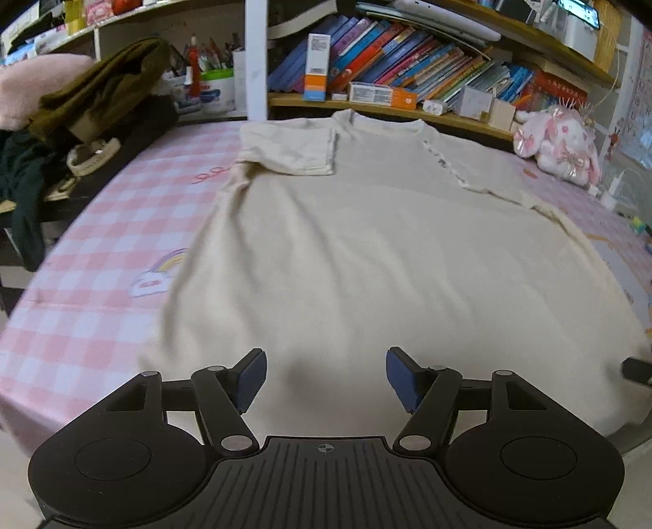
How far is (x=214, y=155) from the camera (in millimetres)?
405

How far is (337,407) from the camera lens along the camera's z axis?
16.3cm

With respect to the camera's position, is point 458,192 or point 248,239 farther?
point 458,192

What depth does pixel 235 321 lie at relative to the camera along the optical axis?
20.0 centimetres

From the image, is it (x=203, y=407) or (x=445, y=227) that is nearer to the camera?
(x=203, y=407)

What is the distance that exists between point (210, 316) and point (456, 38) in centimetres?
66.5

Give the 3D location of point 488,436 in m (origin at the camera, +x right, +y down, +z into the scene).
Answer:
(0.038, 0.038, 0.056)

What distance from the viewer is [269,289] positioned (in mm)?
224

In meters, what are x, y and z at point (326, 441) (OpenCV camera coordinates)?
(0.000, 0.037, 0.060)

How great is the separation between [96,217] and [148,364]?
246 mm

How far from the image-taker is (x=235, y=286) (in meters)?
0.222

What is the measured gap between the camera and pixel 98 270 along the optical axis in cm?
22.8

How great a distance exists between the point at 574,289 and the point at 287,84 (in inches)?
25.36

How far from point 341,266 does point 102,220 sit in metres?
0.289

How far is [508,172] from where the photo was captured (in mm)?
446

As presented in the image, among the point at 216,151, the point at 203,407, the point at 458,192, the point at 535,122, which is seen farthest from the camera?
the point at 535,122

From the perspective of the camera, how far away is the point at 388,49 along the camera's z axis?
1.651 ft

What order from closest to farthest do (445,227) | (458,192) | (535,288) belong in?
(535,288)
(445,227)
(458,192)

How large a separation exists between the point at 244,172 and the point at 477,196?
30.5cm

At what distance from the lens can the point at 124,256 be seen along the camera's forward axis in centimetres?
24.4

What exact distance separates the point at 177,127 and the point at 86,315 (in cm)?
49.1

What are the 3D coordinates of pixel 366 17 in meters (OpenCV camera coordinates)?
(0.084, -0.537, 0.452)

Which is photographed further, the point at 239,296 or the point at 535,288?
the point at 535,288
